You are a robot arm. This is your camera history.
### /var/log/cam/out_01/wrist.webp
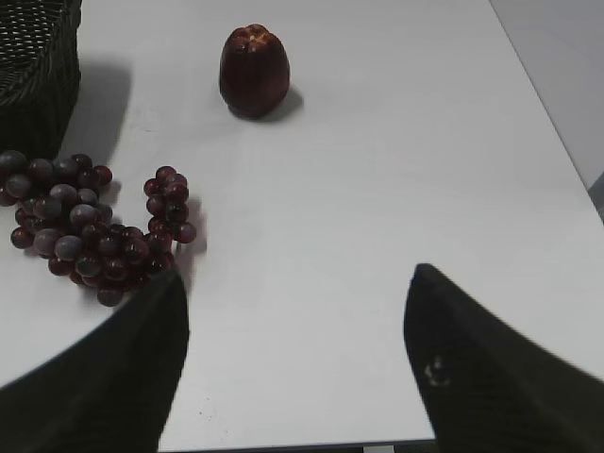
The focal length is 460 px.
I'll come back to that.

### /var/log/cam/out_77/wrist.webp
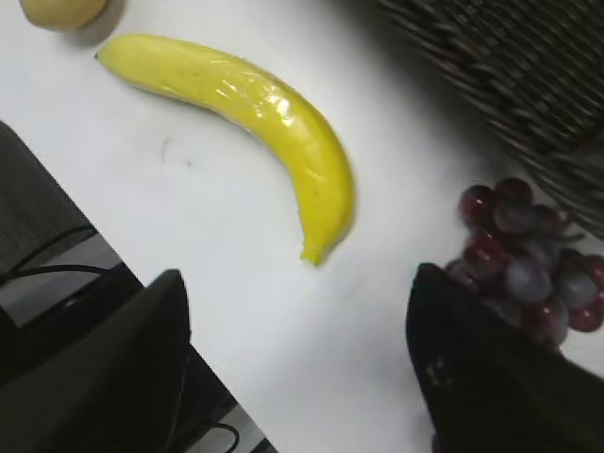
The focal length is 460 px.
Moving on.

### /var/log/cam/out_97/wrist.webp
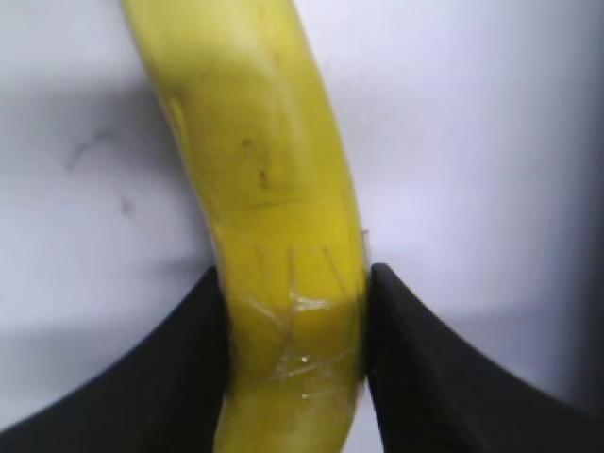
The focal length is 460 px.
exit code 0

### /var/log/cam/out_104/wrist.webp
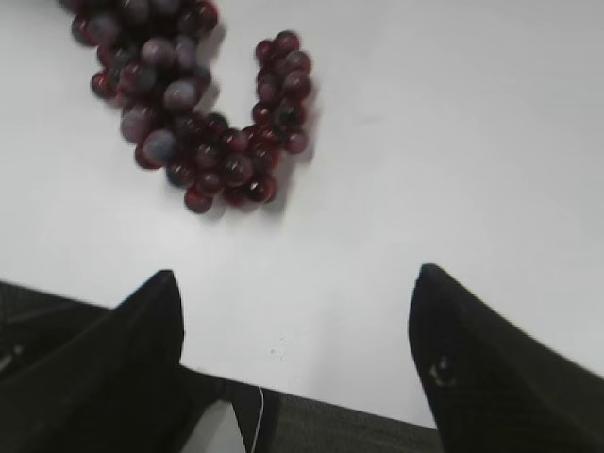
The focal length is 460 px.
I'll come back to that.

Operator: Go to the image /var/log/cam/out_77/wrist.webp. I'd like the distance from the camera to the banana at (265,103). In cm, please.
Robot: 24.0 cm
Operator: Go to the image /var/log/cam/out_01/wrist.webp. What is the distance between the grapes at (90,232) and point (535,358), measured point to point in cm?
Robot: 30.9 cm
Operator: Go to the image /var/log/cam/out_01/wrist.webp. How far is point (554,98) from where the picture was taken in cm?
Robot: 47.0 cm
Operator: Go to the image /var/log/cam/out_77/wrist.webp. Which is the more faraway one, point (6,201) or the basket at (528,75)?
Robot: point (6,201)
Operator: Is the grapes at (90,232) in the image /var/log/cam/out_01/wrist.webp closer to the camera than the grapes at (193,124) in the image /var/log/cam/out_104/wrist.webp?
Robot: nope
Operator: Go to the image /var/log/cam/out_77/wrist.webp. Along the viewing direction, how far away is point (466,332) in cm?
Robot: 8.8 cm
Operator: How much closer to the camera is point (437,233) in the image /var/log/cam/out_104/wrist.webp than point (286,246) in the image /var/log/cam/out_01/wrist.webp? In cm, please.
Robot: 7.6 cm
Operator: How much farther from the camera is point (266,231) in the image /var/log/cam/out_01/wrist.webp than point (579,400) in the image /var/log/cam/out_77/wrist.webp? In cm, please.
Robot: 32.2 cm
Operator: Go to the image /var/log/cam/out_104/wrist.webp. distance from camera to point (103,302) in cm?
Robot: 30.0 cm
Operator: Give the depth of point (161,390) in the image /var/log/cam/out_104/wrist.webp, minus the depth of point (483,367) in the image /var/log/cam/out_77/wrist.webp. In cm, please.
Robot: 2.4 cm
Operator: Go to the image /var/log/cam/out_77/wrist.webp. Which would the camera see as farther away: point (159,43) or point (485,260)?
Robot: point (159,43)
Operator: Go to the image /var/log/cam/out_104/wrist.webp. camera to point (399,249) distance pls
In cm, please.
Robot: 30.1 cm
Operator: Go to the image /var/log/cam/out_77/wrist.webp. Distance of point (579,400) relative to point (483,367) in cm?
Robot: 1.7 cm
